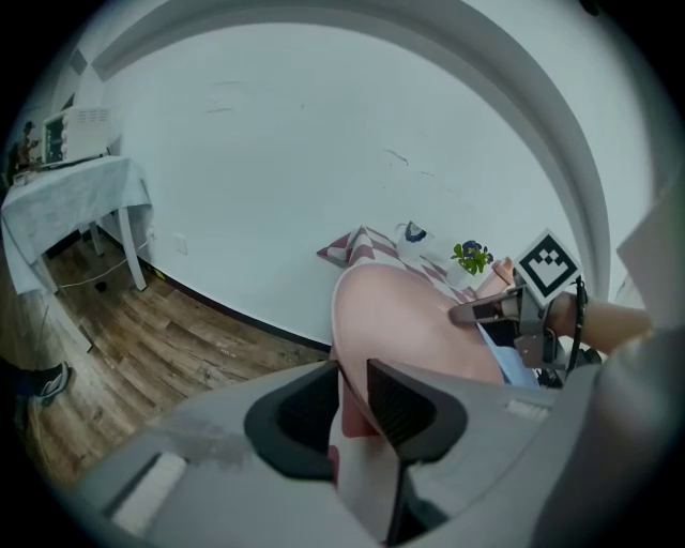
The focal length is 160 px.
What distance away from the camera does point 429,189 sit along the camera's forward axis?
1.385ft

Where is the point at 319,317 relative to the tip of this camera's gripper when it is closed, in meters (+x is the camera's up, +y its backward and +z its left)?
(-0.132, -0.607, 0.128)

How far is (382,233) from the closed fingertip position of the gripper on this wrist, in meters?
0.451

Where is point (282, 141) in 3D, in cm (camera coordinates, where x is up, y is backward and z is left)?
(39.5, -37.1, 18.6)

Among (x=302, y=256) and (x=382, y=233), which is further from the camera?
(x=302, y=256)

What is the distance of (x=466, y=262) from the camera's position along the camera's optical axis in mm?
406

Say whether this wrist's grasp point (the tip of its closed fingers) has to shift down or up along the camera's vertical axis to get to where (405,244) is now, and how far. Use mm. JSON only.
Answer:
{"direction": "up", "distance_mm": 134}

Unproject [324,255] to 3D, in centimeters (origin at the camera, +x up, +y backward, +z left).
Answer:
(7.4, -54.8, 7.2)

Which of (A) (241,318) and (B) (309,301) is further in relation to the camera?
(A) (241,318)

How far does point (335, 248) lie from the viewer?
523 mm

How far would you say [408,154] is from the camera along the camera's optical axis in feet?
1.234

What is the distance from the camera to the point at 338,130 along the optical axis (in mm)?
353

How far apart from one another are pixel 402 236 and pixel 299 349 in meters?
0.747

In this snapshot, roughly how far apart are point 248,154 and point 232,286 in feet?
1.813

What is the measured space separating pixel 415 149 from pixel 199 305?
1.165 m

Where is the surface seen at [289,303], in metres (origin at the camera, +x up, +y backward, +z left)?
(-0.118, -0.686, 0.249)

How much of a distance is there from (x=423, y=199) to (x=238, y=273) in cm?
75.6

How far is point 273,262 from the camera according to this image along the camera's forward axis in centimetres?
58.2

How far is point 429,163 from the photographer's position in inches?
15.00

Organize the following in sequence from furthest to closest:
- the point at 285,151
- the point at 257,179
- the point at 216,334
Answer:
the point at 216,334 → the point at 257,179 → the point at 285,151

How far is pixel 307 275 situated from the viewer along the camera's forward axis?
0.603 m

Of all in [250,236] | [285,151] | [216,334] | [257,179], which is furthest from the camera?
[216,334]

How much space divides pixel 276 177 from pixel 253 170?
0.087 meters

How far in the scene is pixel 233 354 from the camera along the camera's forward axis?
622 mm

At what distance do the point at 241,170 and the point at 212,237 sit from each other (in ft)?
0.979

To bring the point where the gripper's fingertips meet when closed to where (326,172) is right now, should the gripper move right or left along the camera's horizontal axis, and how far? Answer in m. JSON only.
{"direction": "left", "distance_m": 0.062}
